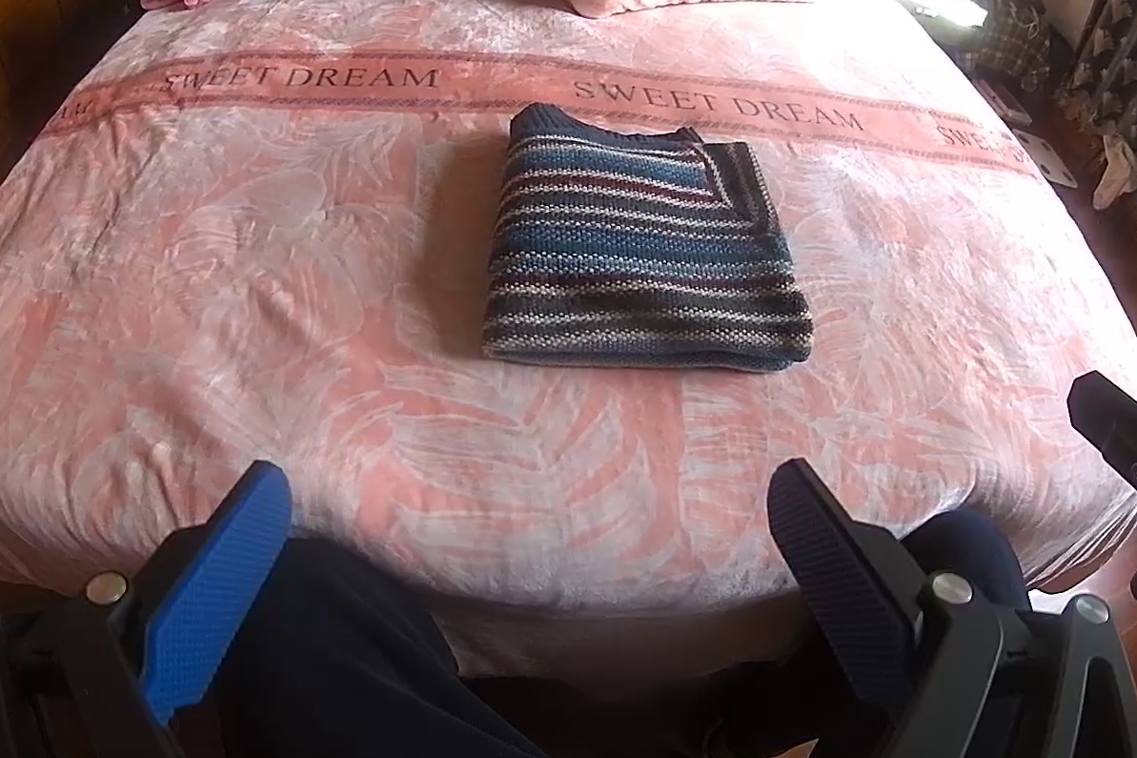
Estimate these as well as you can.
How wide is the small striped knit sweater from the gripper's point of view, in inches? Leave out the unit.
Answer: 10.0
From the camera, how far is the small striped knit sweater, in inches? Leave out the unit.
Answer: 18.6
